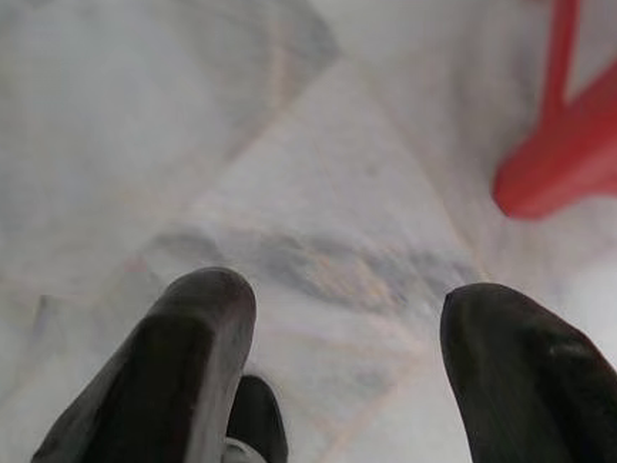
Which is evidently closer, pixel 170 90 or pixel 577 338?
pixel 577 338

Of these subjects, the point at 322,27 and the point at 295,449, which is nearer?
the point at 295,449

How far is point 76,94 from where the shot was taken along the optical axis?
77.4cm

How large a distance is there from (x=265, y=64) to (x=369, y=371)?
40.1 centimetres

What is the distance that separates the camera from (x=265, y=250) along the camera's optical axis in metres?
0.686

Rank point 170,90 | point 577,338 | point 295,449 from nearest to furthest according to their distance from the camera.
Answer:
point 577,338
point 295,449
point 170,90

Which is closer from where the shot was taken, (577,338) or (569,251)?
(577,338)

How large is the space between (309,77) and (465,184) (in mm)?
235

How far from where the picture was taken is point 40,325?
26.54 inches

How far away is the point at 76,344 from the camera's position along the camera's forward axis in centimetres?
66.9

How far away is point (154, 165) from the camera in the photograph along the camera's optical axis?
2.344ft

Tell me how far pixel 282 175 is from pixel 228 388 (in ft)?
2.049

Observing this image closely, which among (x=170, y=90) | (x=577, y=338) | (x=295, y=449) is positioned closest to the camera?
(x=577, y=338)

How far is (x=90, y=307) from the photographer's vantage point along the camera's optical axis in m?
0.677

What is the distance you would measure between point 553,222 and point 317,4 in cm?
40.5

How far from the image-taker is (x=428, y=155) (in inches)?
27.84

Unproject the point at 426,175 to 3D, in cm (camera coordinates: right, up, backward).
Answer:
(14.3, 6.6, -70.2)

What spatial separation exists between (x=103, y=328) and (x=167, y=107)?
286 mm

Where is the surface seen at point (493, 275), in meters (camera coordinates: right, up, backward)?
(0.219, -0.053, -0.676)

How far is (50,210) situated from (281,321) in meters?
0.320

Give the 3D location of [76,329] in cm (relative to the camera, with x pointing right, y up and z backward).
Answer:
(-27.7, -11.8, -67.2)

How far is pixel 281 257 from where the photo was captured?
684 millimetres

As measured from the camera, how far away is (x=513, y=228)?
68.5 cm
